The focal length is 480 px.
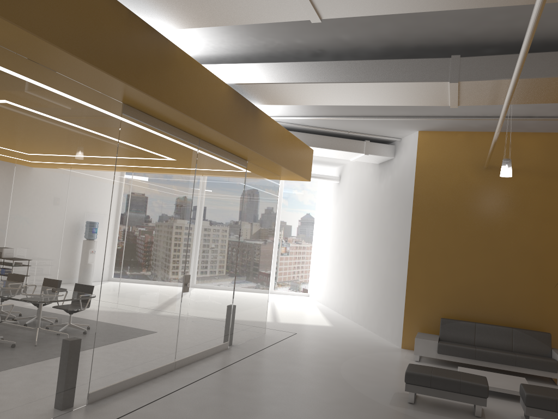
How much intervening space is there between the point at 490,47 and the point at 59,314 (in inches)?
224

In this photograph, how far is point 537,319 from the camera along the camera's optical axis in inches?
357

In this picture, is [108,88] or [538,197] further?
[538,197]

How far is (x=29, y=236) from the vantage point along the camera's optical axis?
14.1 feet

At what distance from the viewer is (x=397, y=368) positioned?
8.10 meters

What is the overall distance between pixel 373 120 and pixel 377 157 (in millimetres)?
1883

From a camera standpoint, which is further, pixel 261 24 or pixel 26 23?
pixel 261 24

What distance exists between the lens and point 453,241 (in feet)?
31.8

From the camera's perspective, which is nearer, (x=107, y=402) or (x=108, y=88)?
(x=108, y=88)

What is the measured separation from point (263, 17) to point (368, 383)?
203 inches

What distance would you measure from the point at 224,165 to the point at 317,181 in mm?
10518

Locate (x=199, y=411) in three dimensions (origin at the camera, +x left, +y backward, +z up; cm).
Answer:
(87, -527, -220)

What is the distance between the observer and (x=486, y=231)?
374 inches

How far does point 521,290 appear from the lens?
919cm

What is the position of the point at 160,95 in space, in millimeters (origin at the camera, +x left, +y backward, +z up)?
(1267, -5167, 1215)

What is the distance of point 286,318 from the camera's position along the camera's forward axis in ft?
40.0

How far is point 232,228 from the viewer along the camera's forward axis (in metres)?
8.22

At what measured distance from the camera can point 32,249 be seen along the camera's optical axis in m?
4.35

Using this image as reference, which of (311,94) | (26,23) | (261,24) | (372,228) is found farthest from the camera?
(372,228)

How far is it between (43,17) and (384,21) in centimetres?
353

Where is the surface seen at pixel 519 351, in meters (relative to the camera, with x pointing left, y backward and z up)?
(-4.30, -8.66, -2.53)

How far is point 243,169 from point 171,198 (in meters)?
2.26

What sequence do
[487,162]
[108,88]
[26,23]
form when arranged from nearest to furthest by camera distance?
1. [26,23]
2. [108,88]
3. [487,162]
